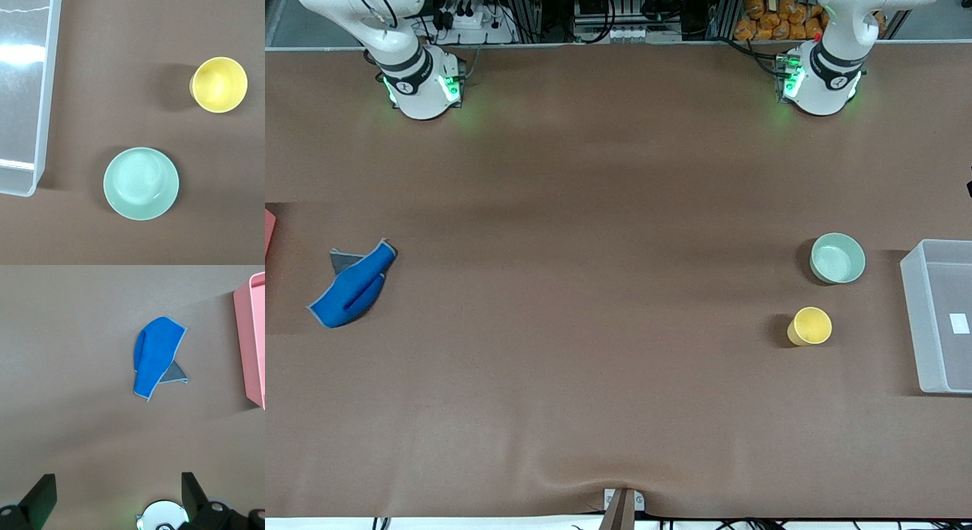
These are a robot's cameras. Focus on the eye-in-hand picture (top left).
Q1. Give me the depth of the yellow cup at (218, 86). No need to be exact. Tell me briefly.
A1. 23 in, roughly.

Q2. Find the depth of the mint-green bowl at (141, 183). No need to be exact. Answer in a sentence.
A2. The depth is 24 in.

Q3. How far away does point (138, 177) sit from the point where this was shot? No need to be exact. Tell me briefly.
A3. 24 in.

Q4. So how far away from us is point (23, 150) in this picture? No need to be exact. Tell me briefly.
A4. Estimated at 23 in.

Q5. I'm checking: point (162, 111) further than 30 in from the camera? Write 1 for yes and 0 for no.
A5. 0

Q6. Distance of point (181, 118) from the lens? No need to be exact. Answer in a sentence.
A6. It's about 24 in away.

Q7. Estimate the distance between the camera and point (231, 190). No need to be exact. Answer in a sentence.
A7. It's about 24 in away.

